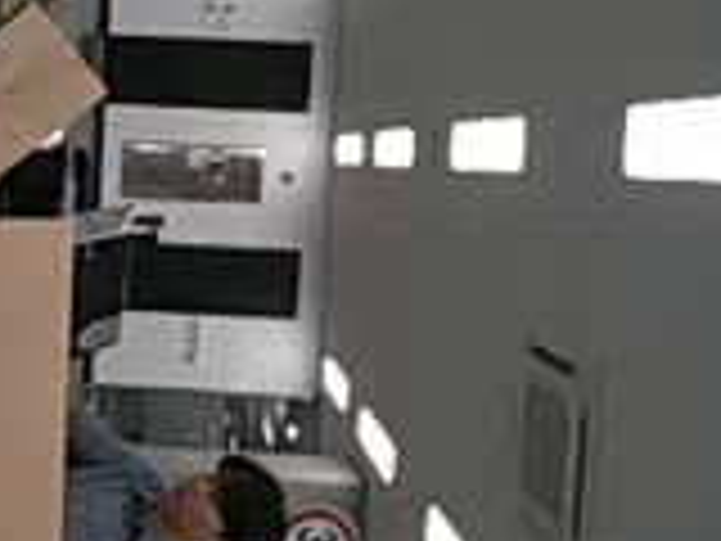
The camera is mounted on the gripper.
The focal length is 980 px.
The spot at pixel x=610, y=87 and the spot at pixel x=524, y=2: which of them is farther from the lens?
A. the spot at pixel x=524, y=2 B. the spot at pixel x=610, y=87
A.
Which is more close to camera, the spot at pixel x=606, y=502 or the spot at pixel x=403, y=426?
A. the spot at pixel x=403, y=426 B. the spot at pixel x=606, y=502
B.
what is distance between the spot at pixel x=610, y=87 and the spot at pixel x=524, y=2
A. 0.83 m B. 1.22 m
B.
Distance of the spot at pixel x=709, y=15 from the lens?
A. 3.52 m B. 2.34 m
A.
